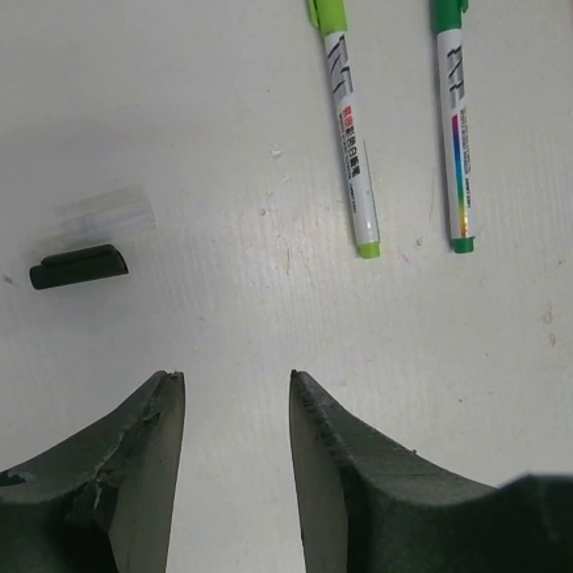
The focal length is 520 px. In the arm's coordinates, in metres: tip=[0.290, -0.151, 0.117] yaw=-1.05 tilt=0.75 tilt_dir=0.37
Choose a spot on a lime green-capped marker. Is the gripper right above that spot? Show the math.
Lime green-capped marker: at (329, 19)
Spot straight below the gripper: (209, 331)
Offset right in the image ≈ 0.051 m
Offset up in the image ≈ 0.138 m
Image right, in the arm's axes = (cos(yaw), sin(yaw)) = (cos(-1.05), sin(-1.05)) = (0.498, -0.867)
Image up, in the arm's axes = (-sin(yaw), cos(yaw)) = (0.867, 0.498)
Move = offset right × image right + offset up × image up = 0.051 × (0.498, -0.867) + 0.138 × (0.867, 0.498) = (0.145, 0.025) m
New position = tip + move = (0.290, -0.151) + (0.145, 0.025) = (0.435, -0.126) m
Length of the move = √(0.145² + 0.025²) = 0.147 m
Lined up (within 0.02 m)? 0.147 ≥ 0.02, so no
